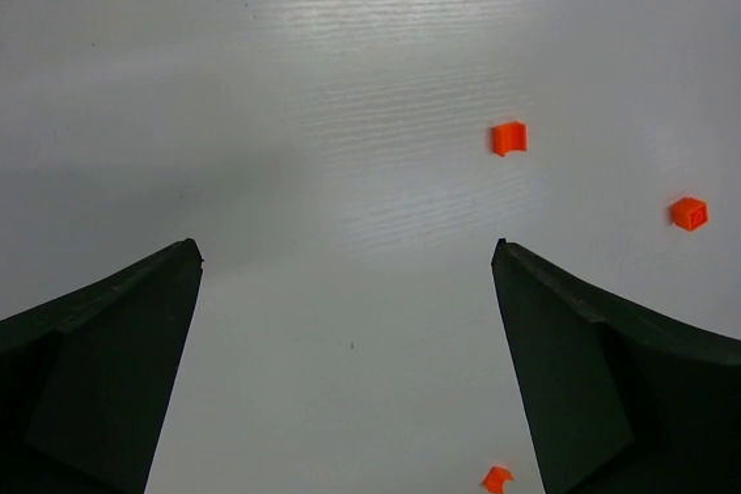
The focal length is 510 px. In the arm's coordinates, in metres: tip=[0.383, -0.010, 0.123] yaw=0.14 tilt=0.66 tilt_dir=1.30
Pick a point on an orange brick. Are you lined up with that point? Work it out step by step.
Orange brick: at (509, 136)
Spot straight below the gripper: (284, 167)
Error right in the image ≈ 0.125 m
Error up in the image ≈ 0.008 m
Image right, in the arm's axes = (cos(yaw), sin(yaw)) = (cos(0.14), sin(0.14)) = (0.990, 0.140)
Image up, in the arm's axes = (-sin(yaw), cos(yaw)) = (-0.140, 0.990)
Move = error right * image right + error up * image up = 0.125 * (0.990, 0.140) + 0.008 * (-0.140, 0.990) = (0.123, 0.025) m
Goal = tip + move = (0.383, -0.010) + (0.123, 0.025) = (0.506, 0.015) m
Distance to move = sqrt(0.123^2 + 0.025^2) = 0.126 m
Lined up (within 0.02 m)? 0.126 >= 0.02, so no
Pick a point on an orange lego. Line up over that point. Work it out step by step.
Orange lego: at (690, 214)
Spot straight below the gripper: (284, 167)
Error right in the image ≈ 0.270 m
Error up in the image ≈ -0.053 m
Image right, in the arm's axes = (cos(yaw), sin(yaw)) = (cos(0.14), sin(0.14)) = (0.990, 0.140)
Image up, in the arm's axes = (-sin(yaw), cos(yaw)) = (-0.140, 0.990)
Move = error right * image right + error up * image up = 0.270 * (0.990, 0.140) + (-0.053) * (-0.140, 0.990) = (0.275, -0.015) m
Goal = tip + move = (0.383, -0.010) + (0.275, -0.015) = (0.658, -0.025) m
Distance to move = sqrt(0.275^2 + (-0.015)^2) = 0.275 m
Lined up before the move (within 0.02 m)? 0.275 >= 0.02, so no
